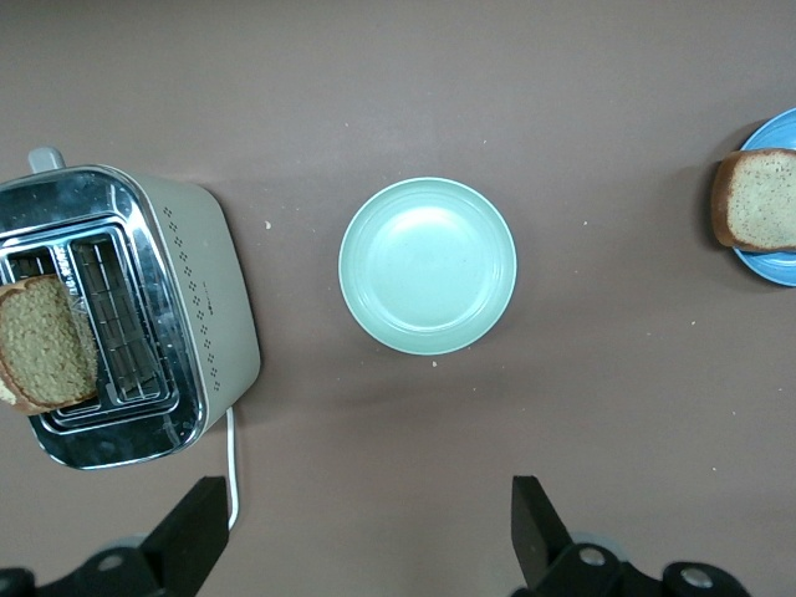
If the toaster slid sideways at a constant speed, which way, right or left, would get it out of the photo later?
right
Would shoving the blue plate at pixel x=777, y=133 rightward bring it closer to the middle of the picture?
no
